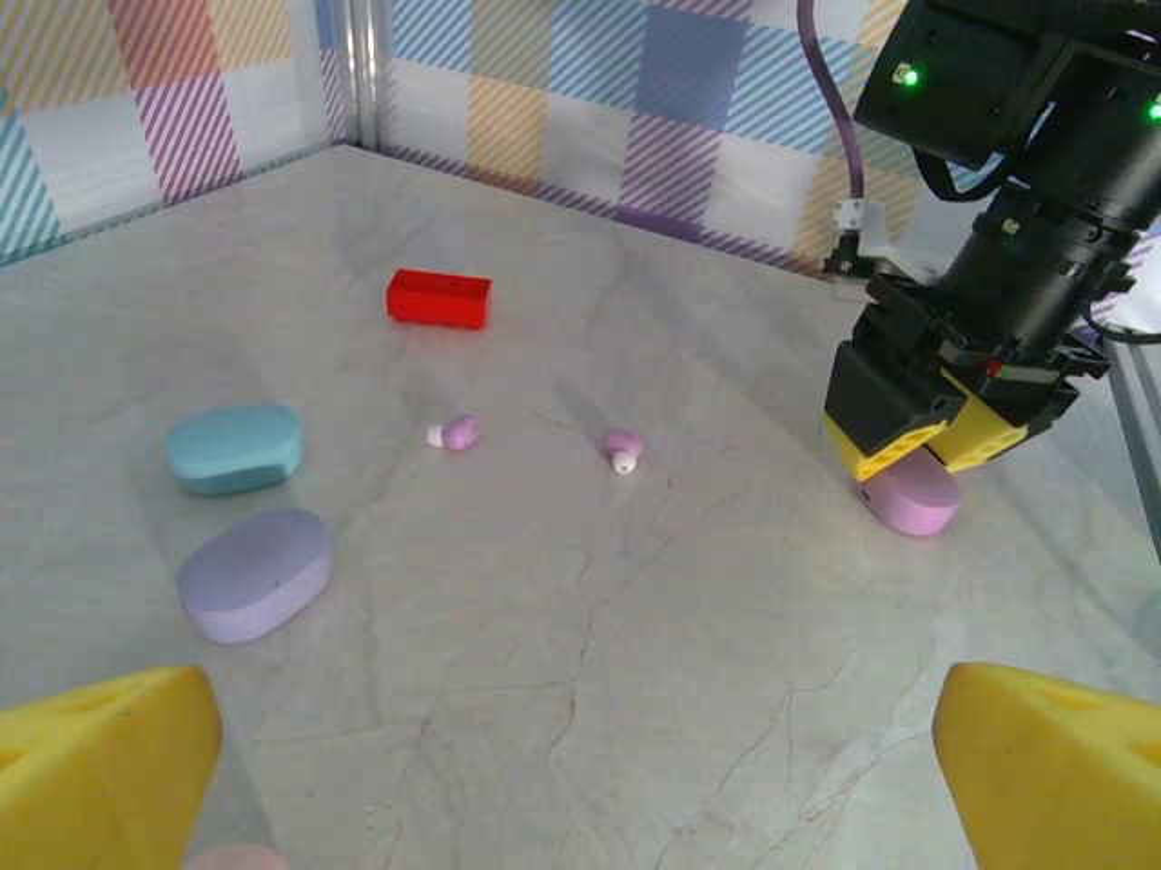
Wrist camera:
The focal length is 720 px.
[request] Pulling the teal case near x=224, y=452 to centre it in the picture: is the trailing edge its left or right side?
a. right b. left
[reply] b
[request] Which side of the image, left or right, is nearer to the purple case near x=263, y=570?
a. left b. right
[reply] a
[request] For a narrow frame that holds only half the photo, right or left, which half should go in so the teal case near x=224, y=452 is excluded?
a. right b. left
[reply] a
